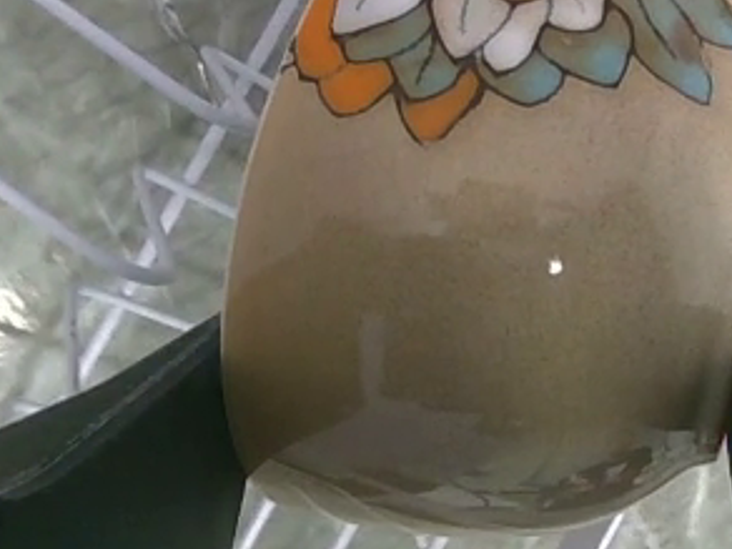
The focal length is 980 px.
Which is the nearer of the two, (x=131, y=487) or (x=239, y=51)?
(x=131, y=487)

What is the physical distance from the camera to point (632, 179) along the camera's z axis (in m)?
0.116

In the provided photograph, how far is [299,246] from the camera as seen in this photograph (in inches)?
4.69

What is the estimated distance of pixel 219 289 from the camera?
27.2 centimetres

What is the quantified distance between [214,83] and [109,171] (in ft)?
0.109

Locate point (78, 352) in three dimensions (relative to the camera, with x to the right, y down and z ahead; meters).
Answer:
(-0.070, 0.019, 0.262)

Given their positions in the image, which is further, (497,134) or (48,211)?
(48,211)

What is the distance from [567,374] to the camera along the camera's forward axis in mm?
119

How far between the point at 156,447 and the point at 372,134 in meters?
0.042

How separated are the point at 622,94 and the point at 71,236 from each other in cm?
17.0

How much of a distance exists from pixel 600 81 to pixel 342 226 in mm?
36

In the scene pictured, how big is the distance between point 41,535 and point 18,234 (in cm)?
16.9

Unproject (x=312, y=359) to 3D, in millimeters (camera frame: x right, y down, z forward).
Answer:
(-6, 10, 123)

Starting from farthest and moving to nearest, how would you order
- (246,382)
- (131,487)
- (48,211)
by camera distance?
(48,211) > (246,382) > (131,487)

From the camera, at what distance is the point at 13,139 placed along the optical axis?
0.241 m

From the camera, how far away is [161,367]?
0.125 m

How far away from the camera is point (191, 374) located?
12.4 cm

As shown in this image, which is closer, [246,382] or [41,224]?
[246,382]

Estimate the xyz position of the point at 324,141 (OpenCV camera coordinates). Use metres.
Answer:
(-0.005, -0.016, 0.118)

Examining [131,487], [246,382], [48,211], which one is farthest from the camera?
[48,211]

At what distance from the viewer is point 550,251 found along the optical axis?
11.5 centimetres

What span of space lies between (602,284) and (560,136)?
0.061ft

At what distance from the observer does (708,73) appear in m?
0.121
